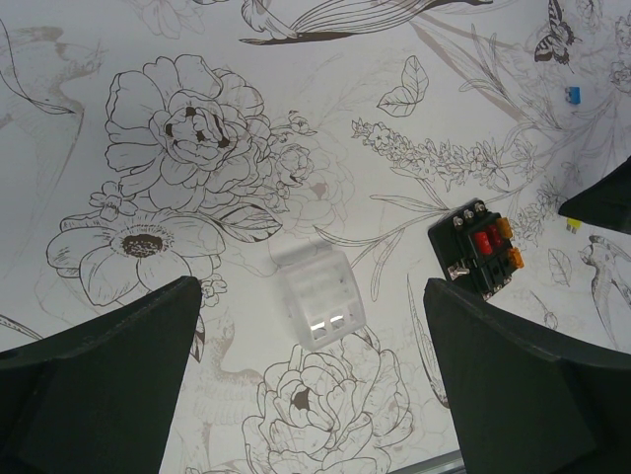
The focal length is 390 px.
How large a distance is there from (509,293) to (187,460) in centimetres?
31.0

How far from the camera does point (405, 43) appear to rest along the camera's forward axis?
0.332 m

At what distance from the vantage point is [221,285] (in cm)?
25.7

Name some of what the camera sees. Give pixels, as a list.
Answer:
- clear cover (317,296)

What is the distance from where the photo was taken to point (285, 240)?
0.911 ft

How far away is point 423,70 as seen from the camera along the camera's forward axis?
33.9 centimetres

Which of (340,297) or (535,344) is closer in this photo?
(535,344)

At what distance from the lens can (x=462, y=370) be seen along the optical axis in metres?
0.112

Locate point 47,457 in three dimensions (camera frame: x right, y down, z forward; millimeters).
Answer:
(-49, 40, 70)

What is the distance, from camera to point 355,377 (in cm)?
29.6

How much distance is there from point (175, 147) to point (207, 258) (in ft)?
0.245

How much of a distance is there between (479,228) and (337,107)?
159 millimetres

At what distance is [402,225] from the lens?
0.321 metres

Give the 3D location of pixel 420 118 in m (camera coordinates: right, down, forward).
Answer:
(0.091, -0.104, 0.335)

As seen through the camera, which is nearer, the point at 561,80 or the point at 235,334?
the point at 235,334

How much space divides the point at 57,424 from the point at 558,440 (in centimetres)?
9.0

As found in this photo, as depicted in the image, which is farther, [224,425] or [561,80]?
[561,80]

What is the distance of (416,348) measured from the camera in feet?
1.054
